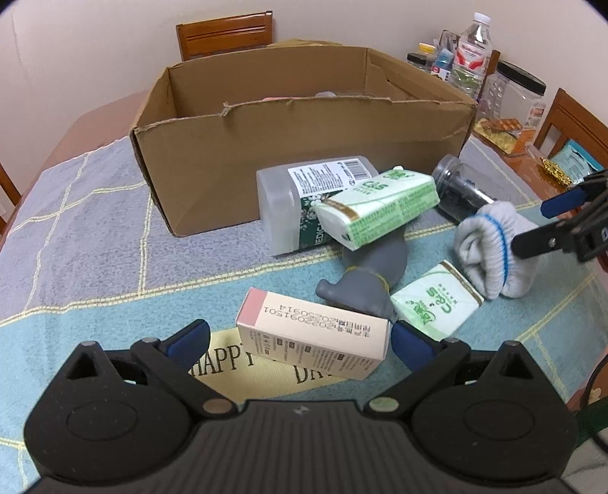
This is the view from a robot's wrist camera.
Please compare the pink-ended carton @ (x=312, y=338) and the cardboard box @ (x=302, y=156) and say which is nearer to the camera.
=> The pink-ended carton.
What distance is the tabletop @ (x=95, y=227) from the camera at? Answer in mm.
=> Around 234 millimetres.
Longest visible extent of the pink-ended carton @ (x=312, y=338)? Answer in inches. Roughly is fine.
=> Around 3 inches.
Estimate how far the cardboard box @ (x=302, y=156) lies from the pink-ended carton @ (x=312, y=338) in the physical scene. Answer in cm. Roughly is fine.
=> Around 13 centimetres.
